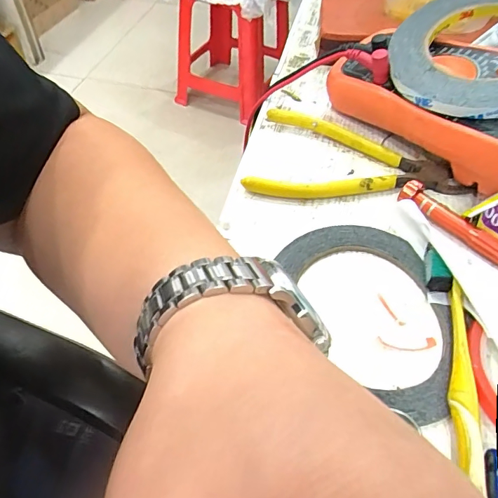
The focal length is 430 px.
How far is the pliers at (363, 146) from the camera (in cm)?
31.0
